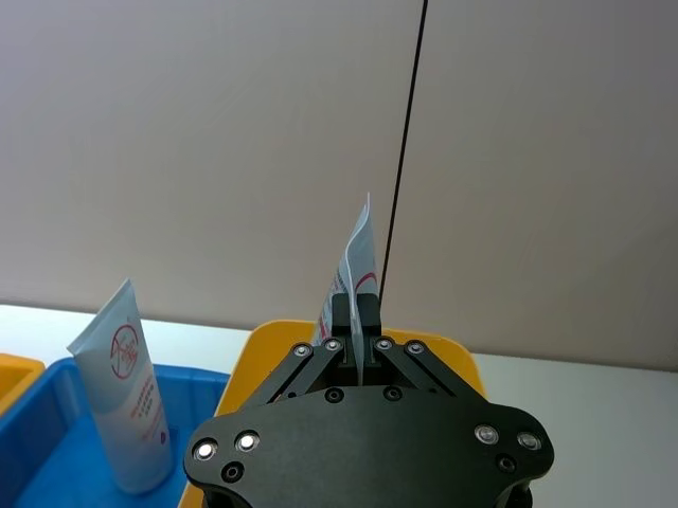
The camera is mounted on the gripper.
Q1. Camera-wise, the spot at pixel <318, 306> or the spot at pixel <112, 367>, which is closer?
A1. the spot at pixel <112, 367>

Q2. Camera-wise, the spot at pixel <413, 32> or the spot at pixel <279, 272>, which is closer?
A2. the spot at pixel <413, 32>

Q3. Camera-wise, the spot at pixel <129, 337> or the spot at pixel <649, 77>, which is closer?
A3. the spot at pixel <129, 337>

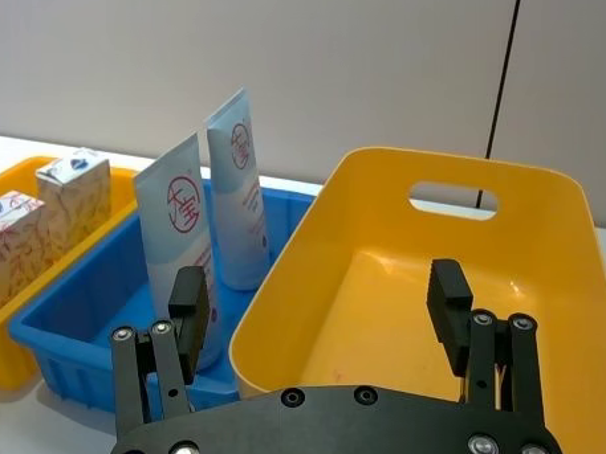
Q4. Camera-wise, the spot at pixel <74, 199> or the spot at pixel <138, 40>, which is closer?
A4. the spot at pixel <74, 199>

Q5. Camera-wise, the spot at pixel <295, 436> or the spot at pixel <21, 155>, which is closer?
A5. the spot at pixel <295, 436>

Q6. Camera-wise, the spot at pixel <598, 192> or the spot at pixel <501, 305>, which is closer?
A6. the spot at pixel <501, 305>

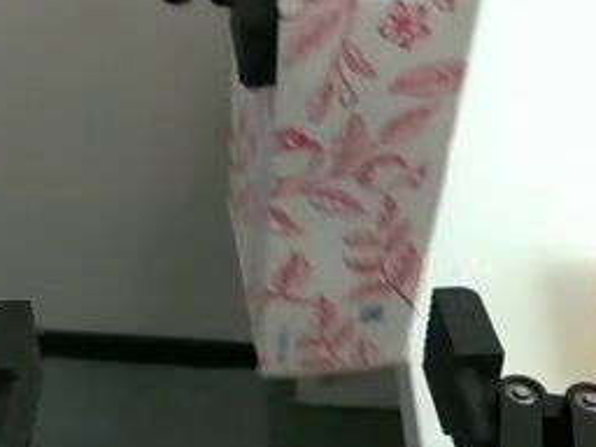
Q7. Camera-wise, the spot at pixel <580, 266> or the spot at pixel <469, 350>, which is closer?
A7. the spot at pixel <469, 350>

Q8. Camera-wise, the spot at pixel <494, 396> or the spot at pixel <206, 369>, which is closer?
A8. the spot at pixel <494, 396>

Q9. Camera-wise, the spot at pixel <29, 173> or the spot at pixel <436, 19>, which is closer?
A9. the spot at pixel <436, 19>

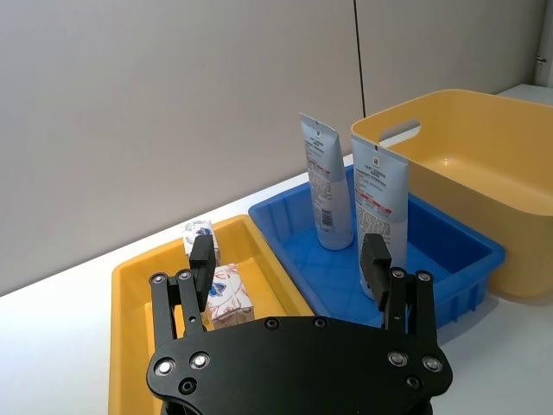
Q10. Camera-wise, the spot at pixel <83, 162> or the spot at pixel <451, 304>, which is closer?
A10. the spot at pixel <451, 304>

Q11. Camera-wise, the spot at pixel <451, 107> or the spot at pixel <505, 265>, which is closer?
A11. the spot at pixel <505, 265>

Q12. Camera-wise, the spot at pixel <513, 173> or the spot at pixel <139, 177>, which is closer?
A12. the spot at pixel <513, 173>

